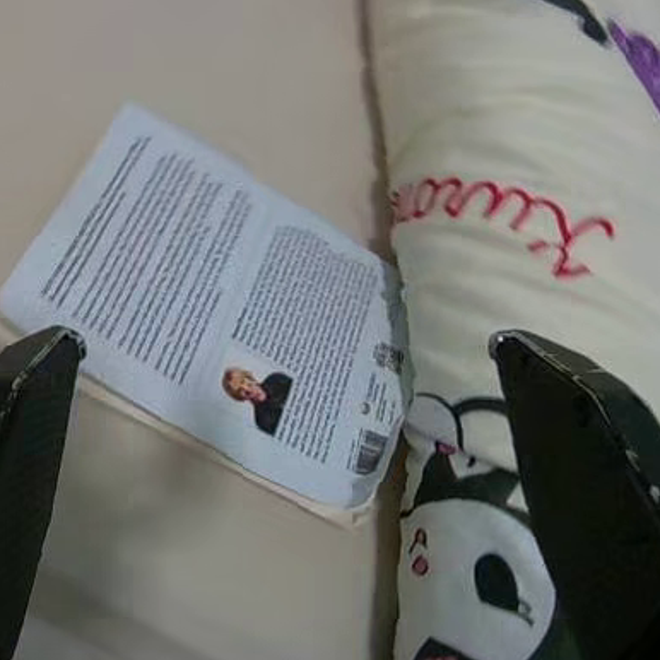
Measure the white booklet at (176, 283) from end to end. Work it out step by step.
Actual size ≈ 17.4 cm
Edge pixels: (51, 216), (405, 406)
Size in pixels = √((405 − 51)² + (406 − 216)²) = 402 px
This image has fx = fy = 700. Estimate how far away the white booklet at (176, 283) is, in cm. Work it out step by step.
Depth = focal length × actual size ÷ size in pixels = 700 × 17.4 ÷ 402 = 30.3 cm
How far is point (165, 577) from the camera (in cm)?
26.7
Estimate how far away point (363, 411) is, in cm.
30.0
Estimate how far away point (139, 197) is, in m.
0.308
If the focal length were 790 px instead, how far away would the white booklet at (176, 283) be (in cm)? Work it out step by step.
Depth = focal length × actual size ÷ size in pixels = 790 × 17.4 ÷ 402 = 34.2 cm
